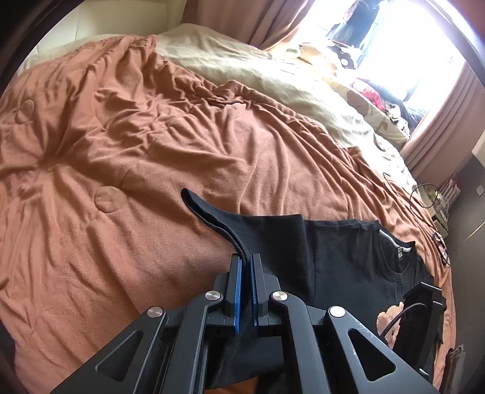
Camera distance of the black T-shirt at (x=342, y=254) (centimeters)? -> Around 27.1 cm.
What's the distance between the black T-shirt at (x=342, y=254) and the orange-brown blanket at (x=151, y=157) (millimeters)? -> Around 343 mm.
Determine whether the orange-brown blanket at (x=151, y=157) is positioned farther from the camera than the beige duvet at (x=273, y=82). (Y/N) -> N.
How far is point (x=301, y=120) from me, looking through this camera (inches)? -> Around 18.5 in.
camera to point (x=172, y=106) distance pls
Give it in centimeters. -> Around 35.5 cm.
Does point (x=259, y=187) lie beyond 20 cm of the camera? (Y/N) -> Y.
